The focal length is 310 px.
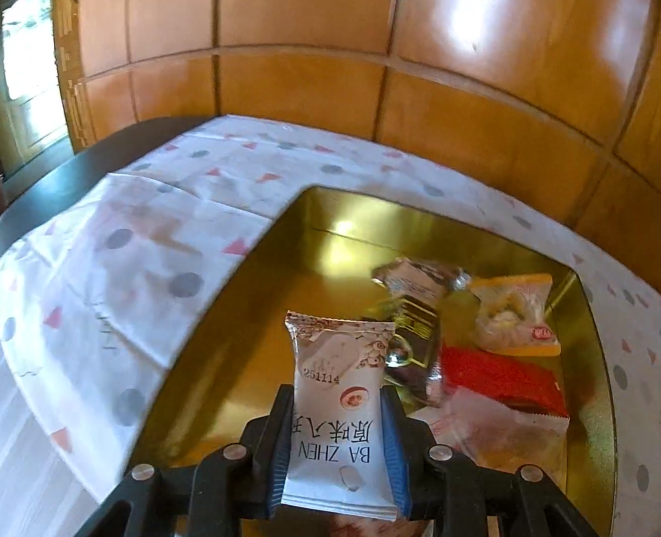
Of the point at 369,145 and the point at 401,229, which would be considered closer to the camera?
the point at 401,229

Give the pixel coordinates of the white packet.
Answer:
[339, 404]

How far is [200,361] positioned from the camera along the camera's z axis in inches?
6.67

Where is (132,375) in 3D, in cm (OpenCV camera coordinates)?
(-14.3, 7.1, 17.8)

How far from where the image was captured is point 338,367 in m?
0.116

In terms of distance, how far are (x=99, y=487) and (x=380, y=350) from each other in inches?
8.40

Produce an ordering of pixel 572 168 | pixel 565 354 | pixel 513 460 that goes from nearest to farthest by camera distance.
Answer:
pixel 513 460, pixel 565 354, pixel 572 168

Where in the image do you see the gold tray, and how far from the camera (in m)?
(248, 323), 0.223 m

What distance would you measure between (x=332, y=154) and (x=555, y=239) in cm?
35.9

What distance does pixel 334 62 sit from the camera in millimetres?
464

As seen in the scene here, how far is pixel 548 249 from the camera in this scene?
1.123ft

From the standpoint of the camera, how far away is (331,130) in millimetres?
554

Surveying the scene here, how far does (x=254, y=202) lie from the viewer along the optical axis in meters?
0.339

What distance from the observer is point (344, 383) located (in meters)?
0.111

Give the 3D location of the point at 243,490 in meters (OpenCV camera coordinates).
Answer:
(-0.021, 0.052, 0.057)

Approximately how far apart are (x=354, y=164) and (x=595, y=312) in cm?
37.9

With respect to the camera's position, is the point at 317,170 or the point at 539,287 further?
the point at 317,170

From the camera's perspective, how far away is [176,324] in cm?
21.4

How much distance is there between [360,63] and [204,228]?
389 millimetres
